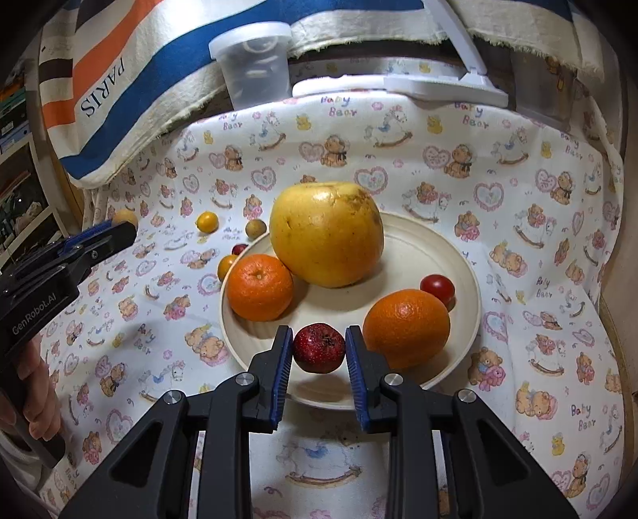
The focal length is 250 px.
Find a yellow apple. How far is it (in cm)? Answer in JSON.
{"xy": [326, 228], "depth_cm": 15.5}
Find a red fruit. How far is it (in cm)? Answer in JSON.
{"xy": [318, 345], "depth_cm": 11.4}
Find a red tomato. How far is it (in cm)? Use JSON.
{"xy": [437, 285], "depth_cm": 16.6}
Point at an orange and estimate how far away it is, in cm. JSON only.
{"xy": [406, 325], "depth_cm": 11.6}
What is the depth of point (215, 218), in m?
0.302
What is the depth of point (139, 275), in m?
0.256
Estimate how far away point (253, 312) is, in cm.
16.2
